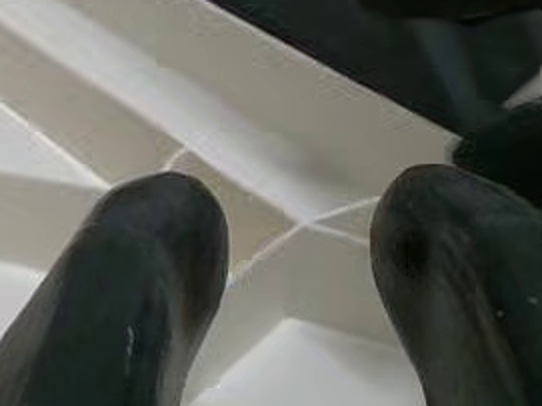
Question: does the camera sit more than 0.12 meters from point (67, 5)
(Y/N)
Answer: Y

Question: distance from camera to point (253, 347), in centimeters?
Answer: About 17.9 centimeters.

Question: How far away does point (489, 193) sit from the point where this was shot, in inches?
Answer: The camera is 3.2 inches from point (489, 193).

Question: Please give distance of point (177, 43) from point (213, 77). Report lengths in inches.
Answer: approx 0.7 inches

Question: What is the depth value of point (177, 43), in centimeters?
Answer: Around 24.7 centimeters.

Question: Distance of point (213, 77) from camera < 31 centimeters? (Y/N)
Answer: Y

